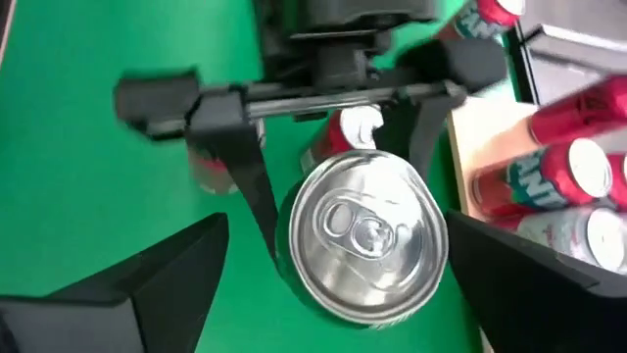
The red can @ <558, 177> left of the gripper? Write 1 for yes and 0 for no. 0
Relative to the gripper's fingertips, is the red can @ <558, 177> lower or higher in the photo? higher
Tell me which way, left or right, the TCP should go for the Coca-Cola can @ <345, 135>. right
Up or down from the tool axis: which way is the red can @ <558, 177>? down
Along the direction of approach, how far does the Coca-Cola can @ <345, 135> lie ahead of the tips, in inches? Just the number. 7.2
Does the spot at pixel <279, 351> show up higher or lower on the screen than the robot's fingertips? lower
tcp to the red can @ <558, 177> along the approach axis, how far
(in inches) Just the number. 7.4
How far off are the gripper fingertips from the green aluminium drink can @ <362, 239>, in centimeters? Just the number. 0.9
